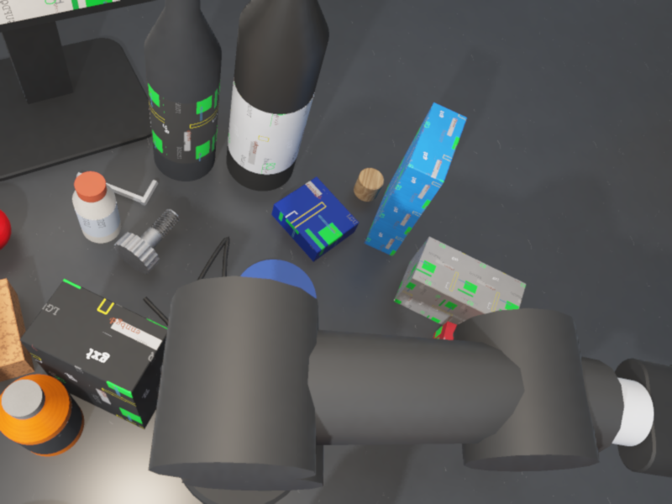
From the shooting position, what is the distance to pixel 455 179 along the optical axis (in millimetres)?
846

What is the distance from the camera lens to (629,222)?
2.888ft

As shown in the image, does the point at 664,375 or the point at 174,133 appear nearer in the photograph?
the point at 664,375

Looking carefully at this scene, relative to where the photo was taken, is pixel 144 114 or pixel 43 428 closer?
pixel 43 428

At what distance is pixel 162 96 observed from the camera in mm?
618

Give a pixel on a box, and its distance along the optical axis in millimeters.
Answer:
(455, 286), 686 millimeters

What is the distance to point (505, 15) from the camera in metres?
1.02

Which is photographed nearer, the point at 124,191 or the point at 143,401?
the point at 143,401

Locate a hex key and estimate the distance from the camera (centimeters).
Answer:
(133, 196), 72.2 centimeters

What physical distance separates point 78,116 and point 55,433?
403 mm

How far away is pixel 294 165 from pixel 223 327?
435 millimetres

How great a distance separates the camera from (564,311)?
31.08 inches

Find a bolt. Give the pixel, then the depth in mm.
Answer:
(144, 245), 657 mm

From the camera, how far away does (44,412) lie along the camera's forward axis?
508mm

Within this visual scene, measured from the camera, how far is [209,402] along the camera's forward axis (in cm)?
35.5

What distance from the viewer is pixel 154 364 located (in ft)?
1.68

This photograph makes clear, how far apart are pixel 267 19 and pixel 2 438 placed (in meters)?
0.47

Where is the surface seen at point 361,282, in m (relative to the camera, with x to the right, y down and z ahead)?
(0.032, 0.038, 0.745)

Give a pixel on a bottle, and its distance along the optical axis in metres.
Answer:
[96, 207], 0.633 metres

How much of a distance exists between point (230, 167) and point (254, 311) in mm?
413

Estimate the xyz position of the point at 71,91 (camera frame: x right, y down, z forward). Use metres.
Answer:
(-0.332, -0.202, 0.759)
